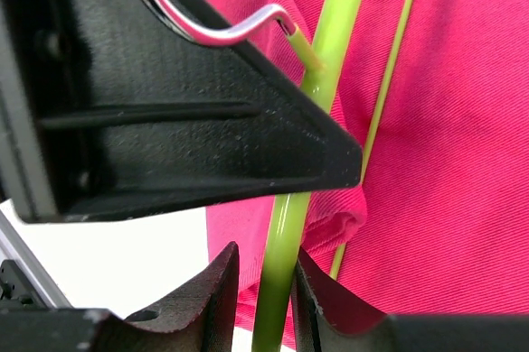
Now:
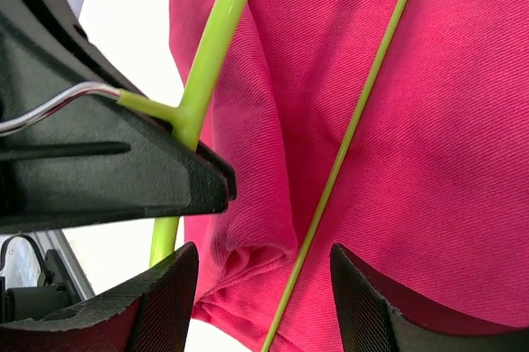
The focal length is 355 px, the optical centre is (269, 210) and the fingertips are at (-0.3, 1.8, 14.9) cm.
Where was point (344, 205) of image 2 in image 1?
[389, 186]
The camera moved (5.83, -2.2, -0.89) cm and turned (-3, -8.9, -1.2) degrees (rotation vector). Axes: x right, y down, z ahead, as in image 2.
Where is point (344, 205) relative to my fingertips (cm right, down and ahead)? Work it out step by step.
In image 1: (389, 186)
Lens distortion: small
Corrected for the turn = (389, 186) rotated by (3, 8.9, 1.2) degrees = (456, 168)
Shift in x = 456 - 344 = 112 px
Pixels from centre = 456 - 269 = 187 px
Depth = (focal length * move right - pixels from centre * move ahead) / shift = (355 * 5.83 - 187 * (-0.89)) / 112 = (2069.65 - (-166.43)) / 112 = 2236.08 / 112 = 20.0 cm
Right of the camera = (x - centre x) * depth / focal length = (344 - 269) * 20.0 / 355 = 4.2 cm
Down from the camera = (y - centre y) * depth / focal length = (205 - 210) * 20.0 / 355 = -0.3 cm
From the fingertips = (right, down, depth) - fingertips = (4.2, -0.3, 20.0) - (-0.3, 1.8, 14.9) = (4.5, -2.1, 5.1) cm
Is that point where the fingertips would close? no
